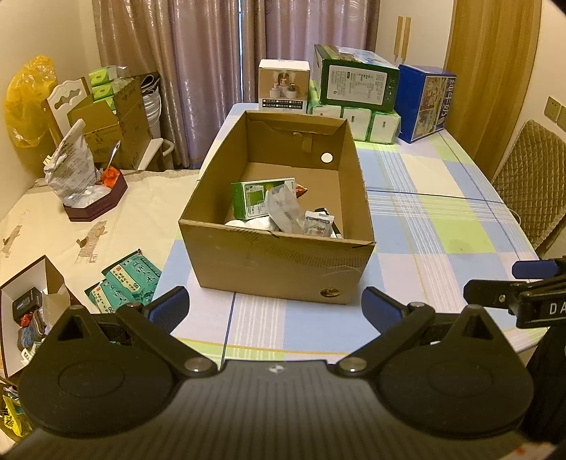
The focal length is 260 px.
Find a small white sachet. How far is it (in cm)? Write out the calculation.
Location: (318, 224)
Edge pixels: (304, 222), (331, 226)
Size in pixels = sqrt((331 - 304)^2 + (226 - 222)^2) = 27 px
Real size: about 4.1 cm
Distance = focal length * real size / size in pixels = 260 * 4.1 / 27 = 39.5 cm
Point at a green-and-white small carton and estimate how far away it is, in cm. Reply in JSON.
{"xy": [260, 198], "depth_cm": 40.9}
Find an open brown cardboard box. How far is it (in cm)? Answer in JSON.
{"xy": [279, 269], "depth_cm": 30.8}
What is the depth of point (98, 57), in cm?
128.6
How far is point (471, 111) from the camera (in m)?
0.785
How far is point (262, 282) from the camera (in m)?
0.332
